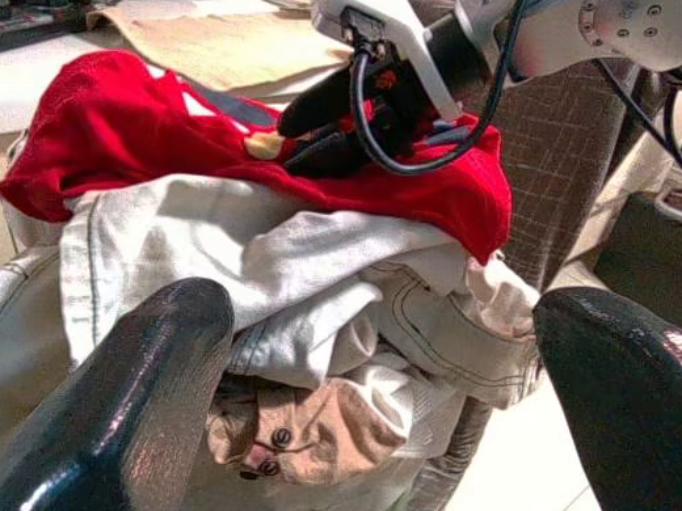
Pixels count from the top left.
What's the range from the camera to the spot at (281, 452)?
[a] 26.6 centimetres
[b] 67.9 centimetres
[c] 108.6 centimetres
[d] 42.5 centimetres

a

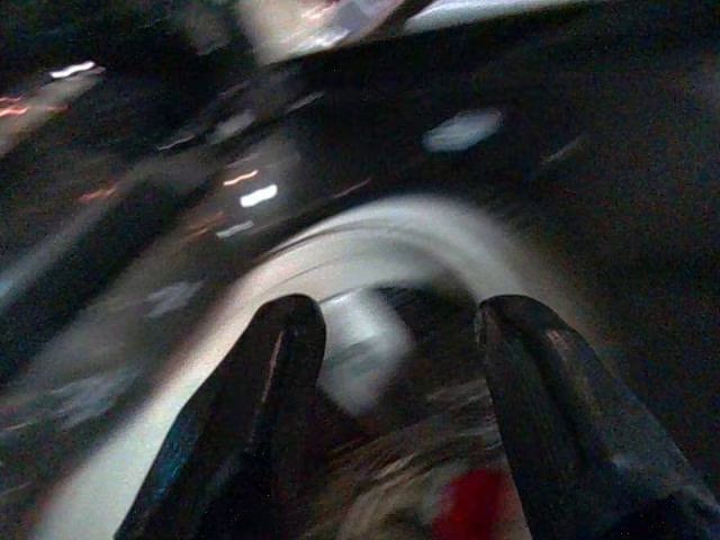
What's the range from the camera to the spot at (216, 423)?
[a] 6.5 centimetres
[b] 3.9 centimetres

a

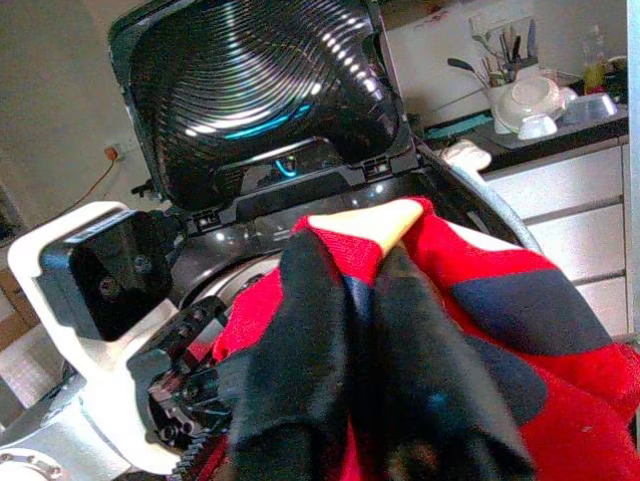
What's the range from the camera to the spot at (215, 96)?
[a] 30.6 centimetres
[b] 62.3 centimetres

b

